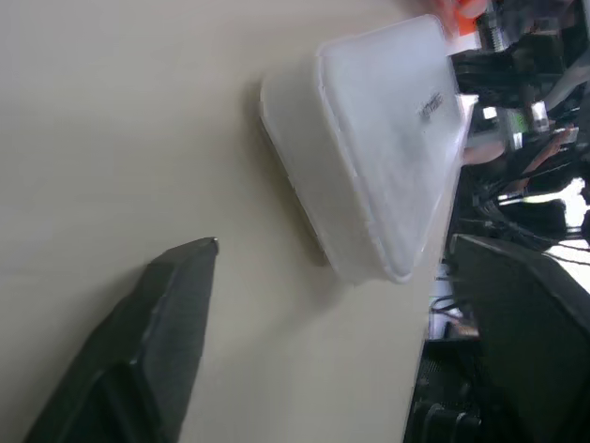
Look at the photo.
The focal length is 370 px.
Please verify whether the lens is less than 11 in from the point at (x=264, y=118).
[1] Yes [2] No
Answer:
[1] Yes
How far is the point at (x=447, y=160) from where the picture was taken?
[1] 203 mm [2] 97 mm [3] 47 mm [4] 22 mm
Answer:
[1] 203 mm
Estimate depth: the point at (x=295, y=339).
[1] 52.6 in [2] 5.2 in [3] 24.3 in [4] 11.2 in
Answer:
[2] 5.2 in
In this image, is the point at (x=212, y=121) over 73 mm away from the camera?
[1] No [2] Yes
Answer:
[2] Yes
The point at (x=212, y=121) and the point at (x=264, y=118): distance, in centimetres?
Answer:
1.8 cm
